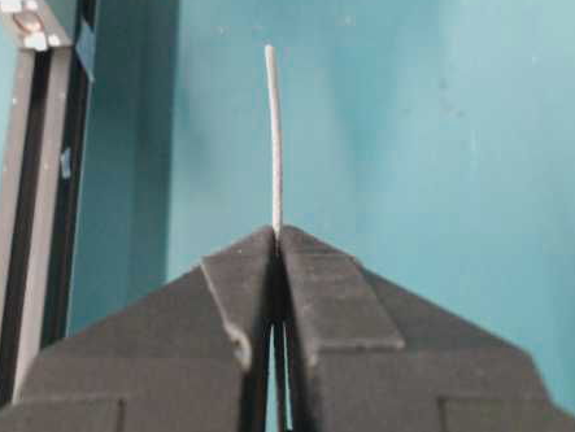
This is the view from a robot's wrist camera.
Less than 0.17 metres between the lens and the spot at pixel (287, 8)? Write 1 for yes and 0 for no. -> 0
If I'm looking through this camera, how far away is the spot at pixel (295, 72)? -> 0.320 metres.
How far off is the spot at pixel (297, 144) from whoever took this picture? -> 0.308 metres.
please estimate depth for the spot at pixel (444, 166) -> 0.301 metres.
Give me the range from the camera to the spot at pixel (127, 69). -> 0.325 metres.
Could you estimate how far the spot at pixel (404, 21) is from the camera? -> 0.325 metres.
